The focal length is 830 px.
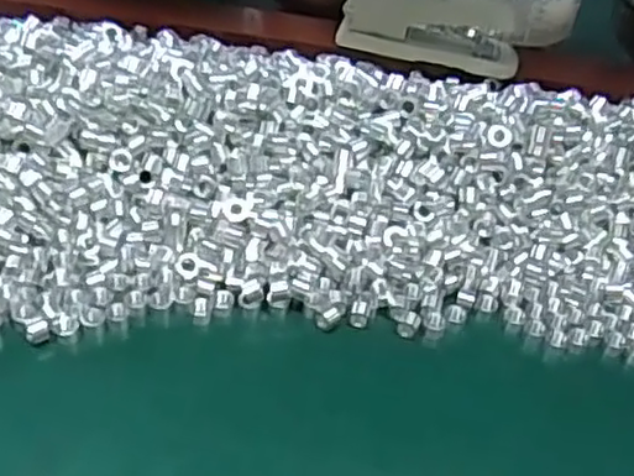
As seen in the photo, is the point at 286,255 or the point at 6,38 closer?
the point at 286,255

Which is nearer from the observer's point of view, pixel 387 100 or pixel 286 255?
pixel 286 255

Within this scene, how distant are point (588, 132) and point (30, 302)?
0.325 meters

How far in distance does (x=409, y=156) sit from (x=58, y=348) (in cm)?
21.2

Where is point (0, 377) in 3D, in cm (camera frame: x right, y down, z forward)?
(-14.6, 6.4, 38.5)

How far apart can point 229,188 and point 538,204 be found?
175 millimetres

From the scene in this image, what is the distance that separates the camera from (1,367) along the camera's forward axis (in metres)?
0.391

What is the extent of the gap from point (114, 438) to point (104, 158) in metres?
0.162

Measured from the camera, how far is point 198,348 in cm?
41.4

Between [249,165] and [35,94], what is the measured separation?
126 millimetres

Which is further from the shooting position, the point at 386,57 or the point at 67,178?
the point at 386,57

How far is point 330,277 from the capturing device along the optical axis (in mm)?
432

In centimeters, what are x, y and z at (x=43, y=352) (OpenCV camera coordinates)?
(-13.2, 5.6, 40.6)

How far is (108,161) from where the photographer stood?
1.502 feet

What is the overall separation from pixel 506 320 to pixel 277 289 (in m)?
0.122

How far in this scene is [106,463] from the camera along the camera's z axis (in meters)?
0.357

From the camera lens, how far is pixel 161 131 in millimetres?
462

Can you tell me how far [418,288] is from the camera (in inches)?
17.20

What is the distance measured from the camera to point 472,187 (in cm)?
46.5

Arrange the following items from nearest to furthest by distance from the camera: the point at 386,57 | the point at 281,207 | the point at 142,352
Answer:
1. the point at 142,352
2. the point at 281,207
3. the point at 386,57

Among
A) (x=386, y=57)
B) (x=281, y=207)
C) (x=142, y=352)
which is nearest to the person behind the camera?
(x=142, y=352)

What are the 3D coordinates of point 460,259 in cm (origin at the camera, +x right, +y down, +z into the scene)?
(7.8, 1.1, 44.7)

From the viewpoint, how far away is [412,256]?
0.445 metres
